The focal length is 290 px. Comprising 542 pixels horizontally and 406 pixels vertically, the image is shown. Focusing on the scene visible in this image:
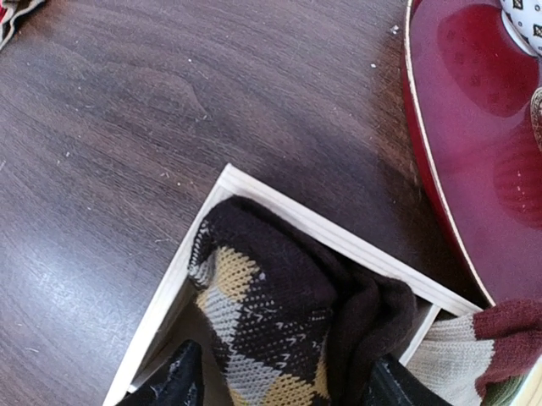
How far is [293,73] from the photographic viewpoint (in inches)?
5.57

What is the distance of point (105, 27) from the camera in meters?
0.144

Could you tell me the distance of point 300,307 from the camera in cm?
7.3

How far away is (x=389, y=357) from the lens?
7.4 centimetres

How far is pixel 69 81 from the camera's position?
142 millimetres

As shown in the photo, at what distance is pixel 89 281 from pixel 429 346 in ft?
0.547

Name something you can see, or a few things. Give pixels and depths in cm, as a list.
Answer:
- rolled brown-and-beige argyle sock (279, 304): 7.2 cm
- wooden tray (279, 207): 8.7 cm

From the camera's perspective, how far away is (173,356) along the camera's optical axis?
0.077 m

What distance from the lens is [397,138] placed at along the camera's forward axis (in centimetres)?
13.9

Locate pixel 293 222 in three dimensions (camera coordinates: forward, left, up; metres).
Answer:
(0.086, -0.006, -0.006)

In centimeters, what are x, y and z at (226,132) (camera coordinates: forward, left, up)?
(13.9, 2.4, 3.4)

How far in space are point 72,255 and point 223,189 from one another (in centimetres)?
11.5

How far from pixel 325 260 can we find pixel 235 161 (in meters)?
0.074

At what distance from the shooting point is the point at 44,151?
138 mm

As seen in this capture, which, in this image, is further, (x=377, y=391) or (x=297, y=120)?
(x=297, y=120)

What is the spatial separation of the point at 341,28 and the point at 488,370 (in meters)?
0.184

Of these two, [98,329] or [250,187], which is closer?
[250,187]

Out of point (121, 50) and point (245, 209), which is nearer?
point (245, 209)
